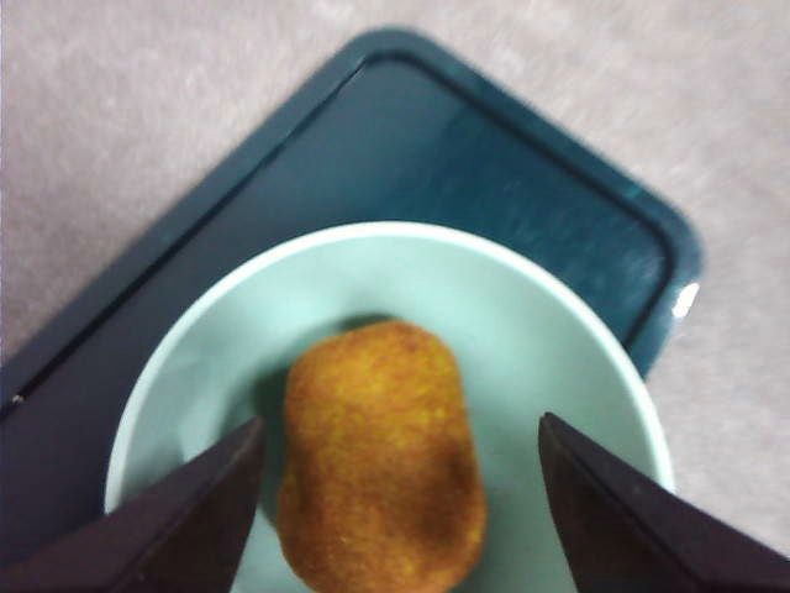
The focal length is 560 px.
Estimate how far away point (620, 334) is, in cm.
20.3
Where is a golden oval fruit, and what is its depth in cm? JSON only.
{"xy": [380, 455], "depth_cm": 13.6}
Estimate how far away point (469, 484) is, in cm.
14.4
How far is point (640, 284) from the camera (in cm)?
21.0
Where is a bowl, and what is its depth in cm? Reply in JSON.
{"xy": [557, 321], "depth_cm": 14.9}
